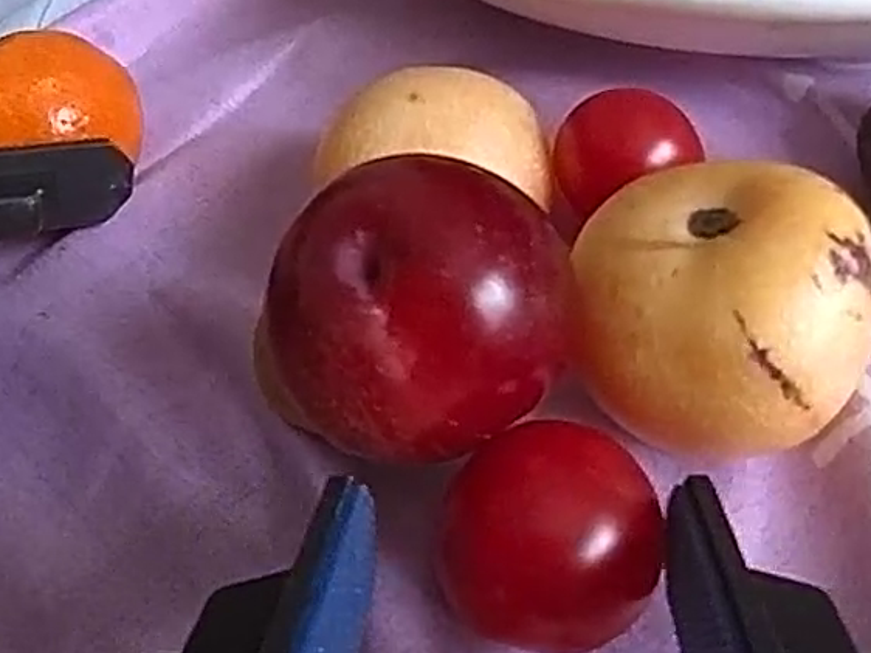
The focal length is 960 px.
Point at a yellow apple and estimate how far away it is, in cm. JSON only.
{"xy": [722, 304], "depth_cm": 12.1}
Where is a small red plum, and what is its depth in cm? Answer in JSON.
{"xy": [552, 537], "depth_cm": 11.4}
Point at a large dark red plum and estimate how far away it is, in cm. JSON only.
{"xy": [413, 304], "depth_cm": 11.2}
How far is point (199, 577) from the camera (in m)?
0.145
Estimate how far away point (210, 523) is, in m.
0.151
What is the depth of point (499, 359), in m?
0.115
